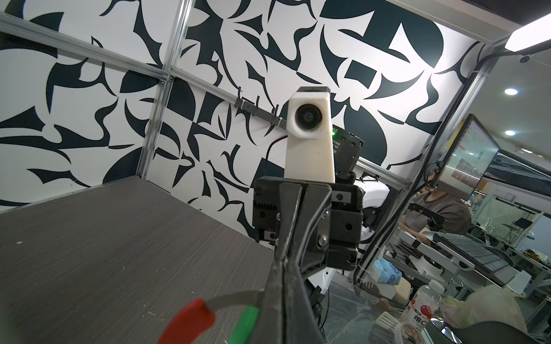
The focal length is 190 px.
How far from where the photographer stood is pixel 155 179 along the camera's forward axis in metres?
0.88

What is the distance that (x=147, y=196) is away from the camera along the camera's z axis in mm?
732

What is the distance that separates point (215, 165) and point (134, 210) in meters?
0.31

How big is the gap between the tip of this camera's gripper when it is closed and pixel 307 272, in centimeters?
4.6

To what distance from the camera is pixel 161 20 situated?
0.67 metres

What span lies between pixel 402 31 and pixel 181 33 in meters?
0.80

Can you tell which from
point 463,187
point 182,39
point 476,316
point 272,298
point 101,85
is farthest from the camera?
point 476,316

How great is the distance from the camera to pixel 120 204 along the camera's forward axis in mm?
641

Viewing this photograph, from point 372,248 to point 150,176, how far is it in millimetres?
995

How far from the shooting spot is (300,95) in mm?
145

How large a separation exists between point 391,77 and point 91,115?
98.1 cm

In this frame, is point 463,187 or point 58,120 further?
point 463,187

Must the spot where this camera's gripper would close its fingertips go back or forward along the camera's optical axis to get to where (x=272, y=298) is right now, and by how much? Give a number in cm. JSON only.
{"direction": "back", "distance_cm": 2.5}

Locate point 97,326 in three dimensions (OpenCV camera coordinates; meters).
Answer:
(-0.349, 0.285, 0.361)

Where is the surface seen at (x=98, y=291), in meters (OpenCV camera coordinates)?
(-0.391, 0.254, 0.408)

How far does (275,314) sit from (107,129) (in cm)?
85.9

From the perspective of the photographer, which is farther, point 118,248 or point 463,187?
point 463,187

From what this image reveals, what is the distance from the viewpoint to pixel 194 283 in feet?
1.68

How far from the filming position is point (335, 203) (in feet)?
0.58

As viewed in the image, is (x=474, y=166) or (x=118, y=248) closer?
(x=118, y=248)

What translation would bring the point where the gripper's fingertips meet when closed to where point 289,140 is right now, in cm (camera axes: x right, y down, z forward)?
(0.7, -7.2, 8.1)

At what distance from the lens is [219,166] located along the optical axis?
82.2 cm

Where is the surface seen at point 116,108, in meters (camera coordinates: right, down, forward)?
(-0.572, -0.178, 0.657)

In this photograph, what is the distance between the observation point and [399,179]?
0.70 meters

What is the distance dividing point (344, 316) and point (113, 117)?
3.260 ft

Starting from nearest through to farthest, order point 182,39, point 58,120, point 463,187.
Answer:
point 58,120
point 463,187
point 182,39

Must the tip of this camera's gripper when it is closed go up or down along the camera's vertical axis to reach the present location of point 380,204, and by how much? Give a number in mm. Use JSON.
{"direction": "down", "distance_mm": 35}
